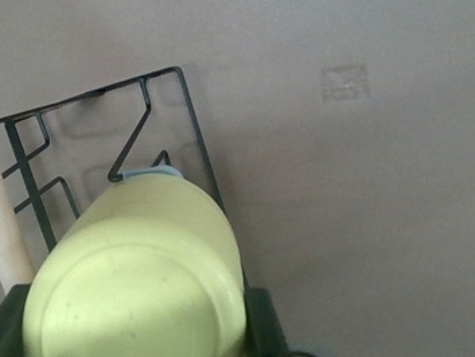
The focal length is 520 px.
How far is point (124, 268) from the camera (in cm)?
12.6
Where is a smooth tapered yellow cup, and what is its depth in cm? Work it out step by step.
Location: (132, 326)
Opposite edges: (24, 308), (245, 308)
Apparent size = 245 − 24 = 221 px
Real size ≈ 5.5 cm
Distance = focal length × real size ÷ apparent size = 520 × 5.5 ÷ 221 = 12.9 cm
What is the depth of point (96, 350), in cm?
12.5
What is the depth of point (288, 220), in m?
0.360
